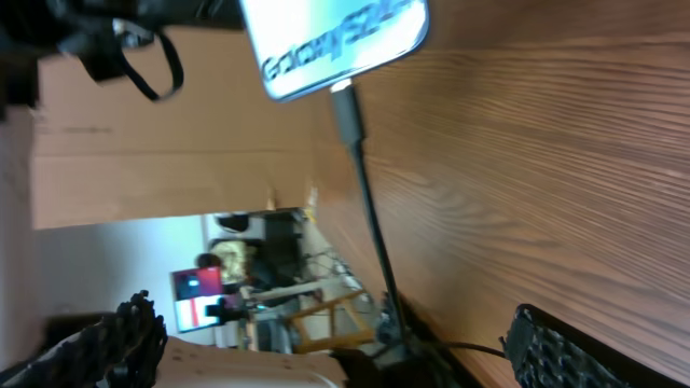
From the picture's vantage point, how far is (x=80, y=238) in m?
3.200

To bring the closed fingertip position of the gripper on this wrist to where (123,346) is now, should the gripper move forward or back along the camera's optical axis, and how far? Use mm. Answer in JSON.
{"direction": "back", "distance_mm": 19}

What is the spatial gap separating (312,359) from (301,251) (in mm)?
3526

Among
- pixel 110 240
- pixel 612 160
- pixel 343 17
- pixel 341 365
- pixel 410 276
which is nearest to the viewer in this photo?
pixel 343 17

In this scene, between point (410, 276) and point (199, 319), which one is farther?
point (199, 319)

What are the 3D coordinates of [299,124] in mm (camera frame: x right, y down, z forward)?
(-104, -165, 849)

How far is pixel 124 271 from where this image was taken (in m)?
3.377

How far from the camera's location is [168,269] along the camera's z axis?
352.3cm

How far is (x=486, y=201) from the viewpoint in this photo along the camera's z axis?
37.1cm

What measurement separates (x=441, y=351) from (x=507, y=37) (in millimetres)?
388

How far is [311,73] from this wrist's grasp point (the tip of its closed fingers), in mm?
83

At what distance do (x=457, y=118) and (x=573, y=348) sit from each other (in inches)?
14.12

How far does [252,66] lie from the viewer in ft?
2.535

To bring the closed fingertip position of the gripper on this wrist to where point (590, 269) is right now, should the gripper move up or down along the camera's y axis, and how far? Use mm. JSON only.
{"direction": "down", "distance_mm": 27}

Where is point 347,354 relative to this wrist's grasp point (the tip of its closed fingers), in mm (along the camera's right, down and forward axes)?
(7, 156, 317)

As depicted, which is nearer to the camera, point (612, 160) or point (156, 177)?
point (612, 160)

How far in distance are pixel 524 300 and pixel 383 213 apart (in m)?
0.278

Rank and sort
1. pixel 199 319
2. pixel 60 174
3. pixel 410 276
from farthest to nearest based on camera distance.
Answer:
pixel 199 319, pixel 60 174, pixel 410 276

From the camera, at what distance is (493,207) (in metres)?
0.364

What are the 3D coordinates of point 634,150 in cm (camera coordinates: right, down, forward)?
(20.4, -2.9, 24.1)

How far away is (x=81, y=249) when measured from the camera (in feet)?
10.562

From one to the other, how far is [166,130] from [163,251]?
315.6 cm

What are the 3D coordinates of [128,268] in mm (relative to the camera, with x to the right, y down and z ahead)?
(-2080, 746, 3389)

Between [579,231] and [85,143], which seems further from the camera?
[85,143]

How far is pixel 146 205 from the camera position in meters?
0.765

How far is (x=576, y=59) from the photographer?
27.2 cm

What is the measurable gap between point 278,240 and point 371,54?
3.799m
